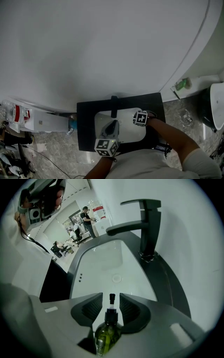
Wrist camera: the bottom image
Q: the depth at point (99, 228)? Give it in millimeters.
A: In camera coordinates, point (99, 228) has a depth of 1132 millimeters.
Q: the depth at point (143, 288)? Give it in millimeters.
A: In camera coordinates, point (143, 288) has a depth of 158 millimeters.
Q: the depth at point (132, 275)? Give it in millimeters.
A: In camera coordinates, point (132, 275) has a depth of 198 millimeters.
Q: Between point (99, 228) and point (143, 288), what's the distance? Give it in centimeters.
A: The distance separating point (99, 228) and point (143, 288) is roughly 149.4 centimeters.
